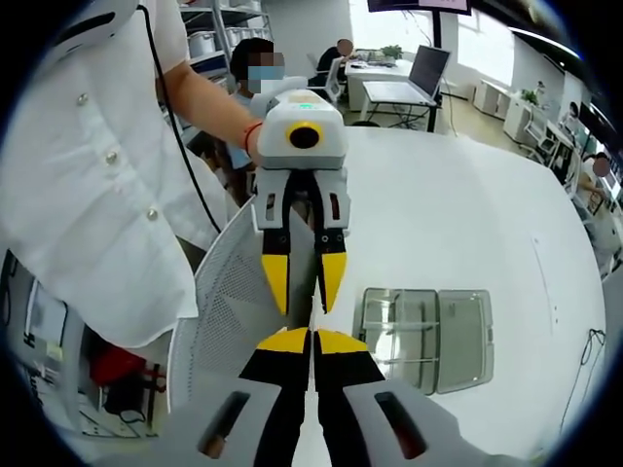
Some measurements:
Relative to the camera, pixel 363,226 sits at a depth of 405 millimetres.
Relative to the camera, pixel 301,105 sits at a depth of 125 millimetres.
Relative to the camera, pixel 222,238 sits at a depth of 247 millimetres.
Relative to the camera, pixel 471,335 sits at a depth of 225 millimetres.
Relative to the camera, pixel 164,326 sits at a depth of 183 millimetres.
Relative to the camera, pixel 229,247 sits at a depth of 254 millimetres.
